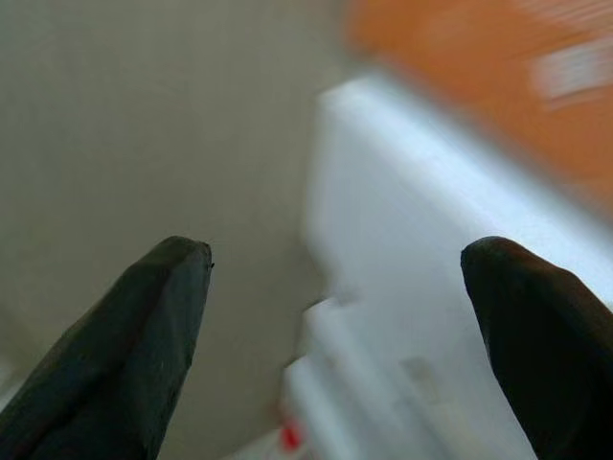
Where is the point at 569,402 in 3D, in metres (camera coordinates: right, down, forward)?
(0.043, 0.029, 0.065)

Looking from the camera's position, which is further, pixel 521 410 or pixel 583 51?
pixel 583 51

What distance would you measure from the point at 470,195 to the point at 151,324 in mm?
142

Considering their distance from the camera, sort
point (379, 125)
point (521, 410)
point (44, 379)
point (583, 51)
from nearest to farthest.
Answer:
point (44, 379), point (521, 410), point (583, 51), point (379, 125)

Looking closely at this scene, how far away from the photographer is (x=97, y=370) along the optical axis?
5.5cm

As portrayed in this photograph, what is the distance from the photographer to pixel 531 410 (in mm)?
76

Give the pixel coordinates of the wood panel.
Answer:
(144,144)

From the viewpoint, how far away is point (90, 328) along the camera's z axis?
0.06 metres

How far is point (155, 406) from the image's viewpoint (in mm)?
69

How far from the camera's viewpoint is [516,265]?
7.9 cm

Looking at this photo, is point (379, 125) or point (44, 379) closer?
point (44, 379)

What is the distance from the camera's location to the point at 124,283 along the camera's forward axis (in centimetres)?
6.9

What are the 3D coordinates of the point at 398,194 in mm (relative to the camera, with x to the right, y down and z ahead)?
(47, -16, 199)

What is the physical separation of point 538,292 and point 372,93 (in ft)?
0.51

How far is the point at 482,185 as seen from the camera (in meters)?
0.16

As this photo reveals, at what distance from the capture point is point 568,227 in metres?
0.14

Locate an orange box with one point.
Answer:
[461, 66]

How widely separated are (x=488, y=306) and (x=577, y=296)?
0.98 inches

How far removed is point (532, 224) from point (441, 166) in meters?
0.04
